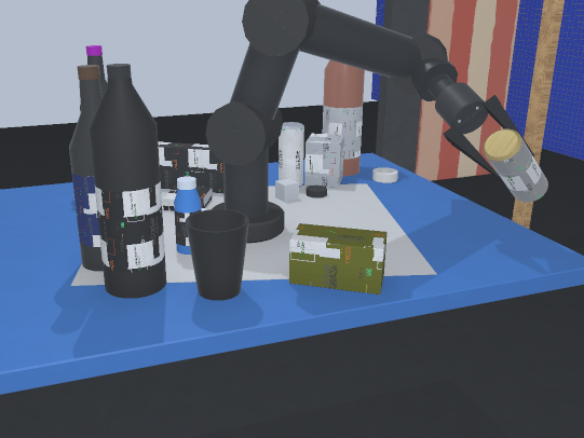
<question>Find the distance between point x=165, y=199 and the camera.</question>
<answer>The camera is 1.127 m from point x=165, y=199.</answer>
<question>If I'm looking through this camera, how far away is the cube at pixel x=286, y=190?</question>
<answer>The cube at pixel x=286, y=190 sits about 1.185 m away.</answer>
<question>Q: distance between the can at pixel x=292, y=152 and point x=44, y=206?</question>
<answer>Straight line: 0.510 m.</answer>
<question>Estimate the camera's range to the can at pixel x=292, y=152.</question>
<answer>The camera is 1.239 m from the can at pixel x=292, y=152.</answer>
